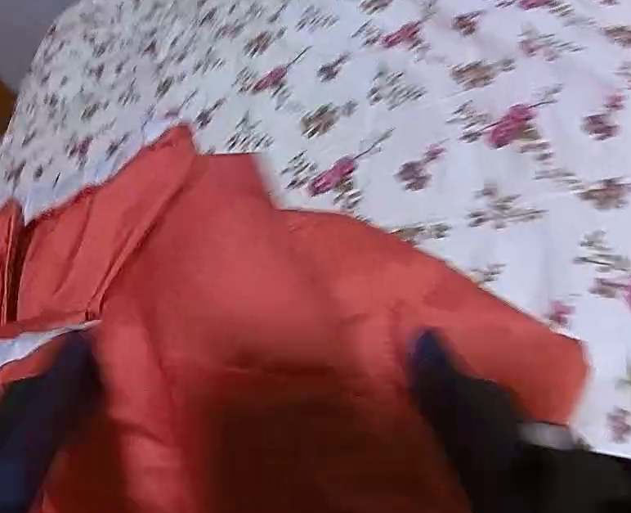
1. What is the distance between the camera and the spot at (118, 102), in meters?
0.429 meters
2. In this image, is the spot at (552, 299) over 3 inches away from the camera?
yes
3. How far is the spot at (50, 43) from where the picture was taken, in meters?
0.739 meters
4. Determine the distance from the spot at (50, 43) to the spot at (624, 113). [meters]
0.872 meters
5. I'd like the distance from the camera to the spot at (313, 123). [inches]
11.9 inches
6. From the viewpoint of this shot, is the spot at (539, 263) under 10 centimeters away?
no
